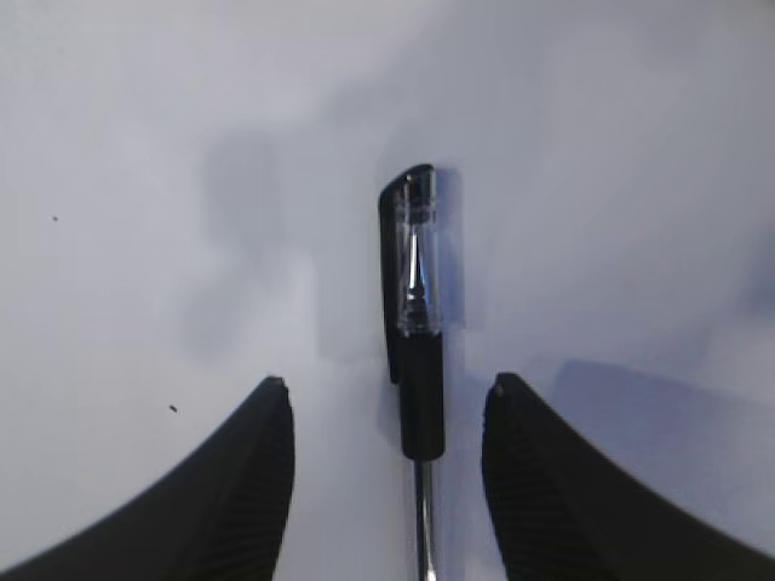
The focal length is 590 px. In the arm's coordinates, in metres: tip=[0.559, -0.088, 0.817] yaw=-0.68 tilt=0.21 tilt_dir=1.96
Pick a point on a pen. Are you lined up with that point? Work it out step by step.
Pen: pixel (415, 315)
Going straight down, the gripper lands at: (393, 361)
Gap right in the picture ≈ 0.005 m
Gap up in the picture ≈ 0.012 m
Picture right, in the arm's axes = (cos(yaw), sin(yaw)) = (cos(-0.68), sin(-0.68)) = (0.778, -0.629)
Picture up, in the arm's axes = (-sin(yaw), cos(yaw)) = (0.629, 0.778)
Move = gap right * picture right + gap up * picture up = 0.005 * (0.778, -0.629) + 0.012 * (0.629, 0.778) = (0.011, 0.006) m
New position = tip + move = (0.559, -0.088) + (0.011, 0.006) = (0.570, -0.082) m
Length of the move = sqrt(0.011^2 + 0.006^2) = 0.013 m
Lined up (within 0.02 m)? 0.013 < 0.02, so yes
